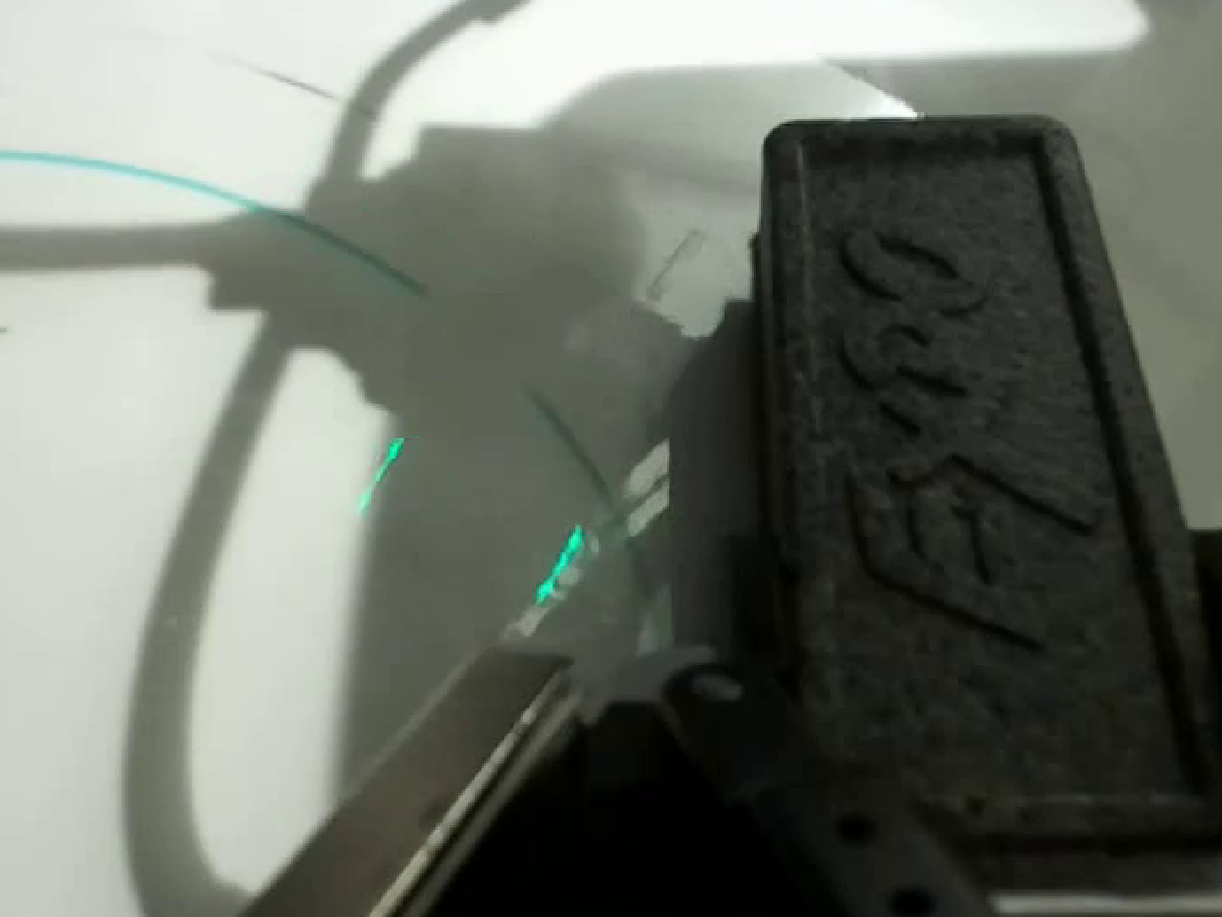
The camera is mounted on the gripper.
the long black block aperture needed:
5 cm
